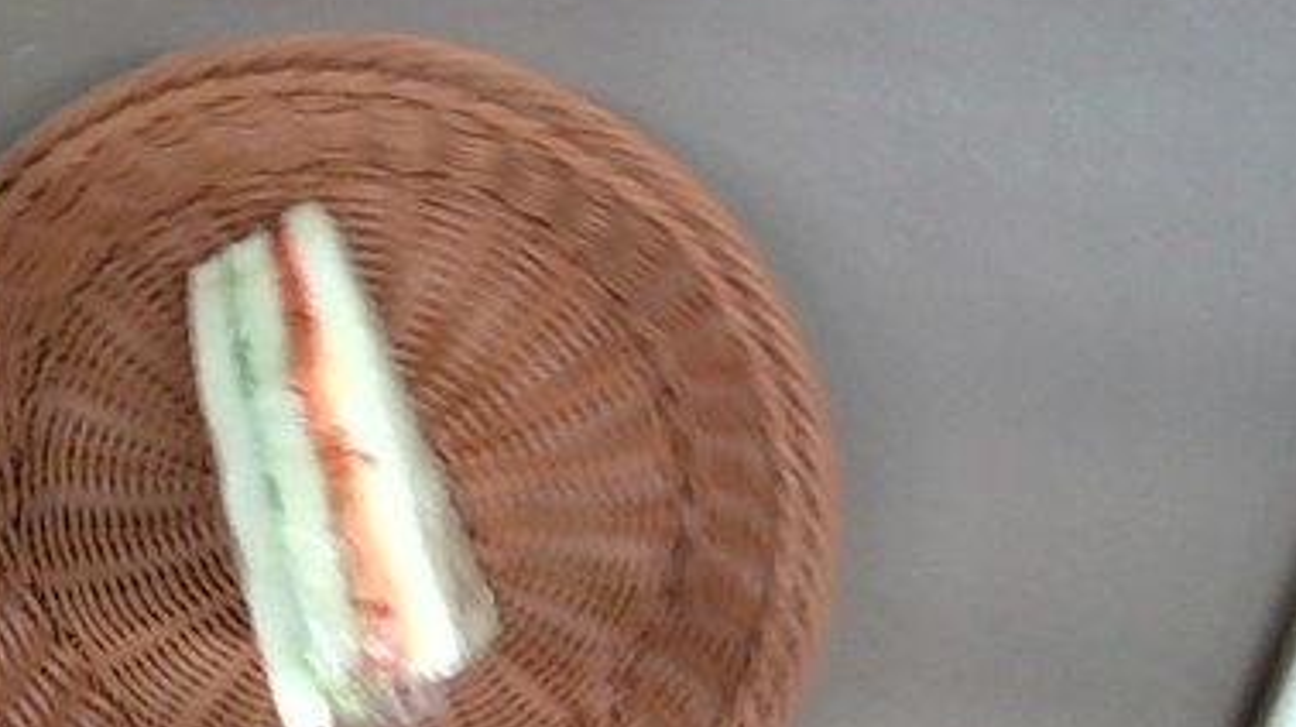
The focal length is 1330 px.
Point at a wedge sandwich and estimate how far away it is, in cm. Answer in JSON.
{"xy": [334, 495], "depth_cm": 34.7}
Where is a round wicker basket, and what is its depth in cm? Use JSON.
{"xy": [5, 649], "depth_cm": 43.3}
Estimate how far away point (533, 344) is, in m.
0.42
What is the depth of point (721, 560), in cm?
42.3
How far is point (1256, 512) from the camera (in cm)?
45.0
